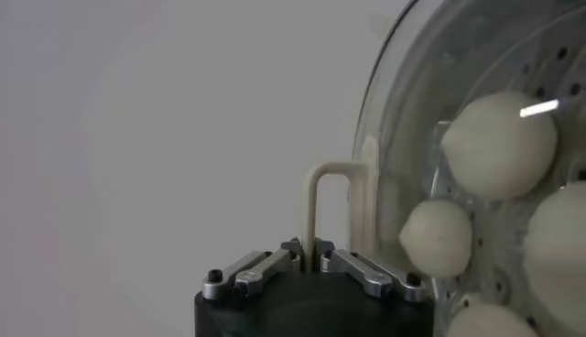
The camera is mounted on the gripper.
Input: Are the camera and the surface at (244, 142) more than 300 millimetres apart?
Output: Yes.
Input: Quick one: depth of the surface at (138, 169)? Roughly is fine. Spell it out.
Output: Five hundred fifteen millimetres.
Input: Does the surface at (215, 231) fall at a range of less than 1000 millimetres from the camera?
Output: Yes.
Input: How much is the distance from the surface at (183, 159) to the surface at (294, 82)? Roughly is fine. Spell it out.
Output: Two hundred thirty-eight millimetres.
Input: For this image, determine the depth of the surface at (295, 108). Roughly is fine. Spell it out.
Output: Five hundred thirty-seven millimetres.
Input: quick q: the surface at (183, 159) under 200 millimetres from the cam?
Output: No.
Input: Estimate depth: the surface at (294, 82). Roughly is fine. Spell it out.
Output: Five hundred thirty-seven millimetres.
